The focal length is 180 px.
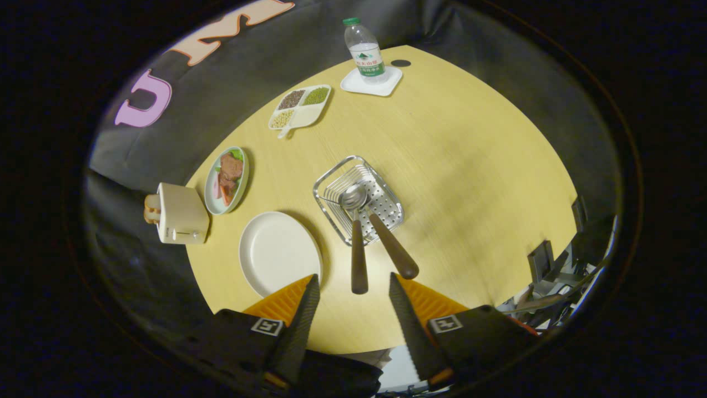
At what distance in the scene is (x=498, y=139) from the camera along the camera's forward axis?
9.82 inches

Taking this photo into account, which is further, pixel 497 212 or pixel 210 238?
pixel 210 238

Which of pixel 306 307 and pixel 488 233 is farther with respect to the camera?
pixel 488 233

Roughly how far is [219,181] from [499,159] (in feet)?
2.079

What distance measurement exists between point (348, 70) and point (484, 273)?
2.106 ft

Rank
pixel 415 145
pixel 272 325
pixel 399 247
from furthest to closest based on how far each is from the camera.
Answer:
1. pixel 415 145
2. pixel 399 247
3. pixel 272 325

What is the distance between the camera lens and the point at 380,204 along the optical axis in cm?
27.9

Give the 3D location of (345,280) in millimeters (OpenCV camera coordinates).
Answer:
(-14, 154, 272)

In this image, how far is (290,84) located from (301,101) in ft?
0.772

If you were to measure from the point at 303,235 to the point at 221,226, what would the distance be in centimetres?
29.4

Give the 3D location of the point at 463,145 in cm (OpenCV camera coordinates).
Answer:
(19.4, -11.1, 26.9)

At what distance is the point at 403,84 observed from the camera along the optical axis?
0.337 m

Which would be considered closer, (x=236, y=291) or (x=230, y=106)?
(x=236, y=291)

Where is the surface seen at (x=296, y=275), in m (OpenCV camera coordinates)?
(-0.106, 0.158, 0.295)

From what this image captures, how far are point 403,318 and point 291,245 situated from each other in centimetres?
26.5

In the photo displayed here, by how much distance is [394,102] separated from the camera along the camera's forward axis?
1.084 feet

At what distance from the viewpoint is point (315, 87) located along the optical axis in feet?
1.311

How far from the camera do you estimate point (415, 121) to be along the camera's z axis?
306 millimetres

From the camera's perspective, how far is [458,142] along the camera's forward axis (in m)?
0.273

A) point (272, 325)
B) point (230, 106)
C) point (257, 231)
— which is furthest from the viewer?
point (230, 106)

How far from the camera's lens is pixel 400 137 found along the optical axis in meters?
0.306

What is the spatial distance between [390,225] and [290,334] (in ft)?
0.736

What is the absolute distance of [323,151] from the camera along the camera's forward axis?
346 mm
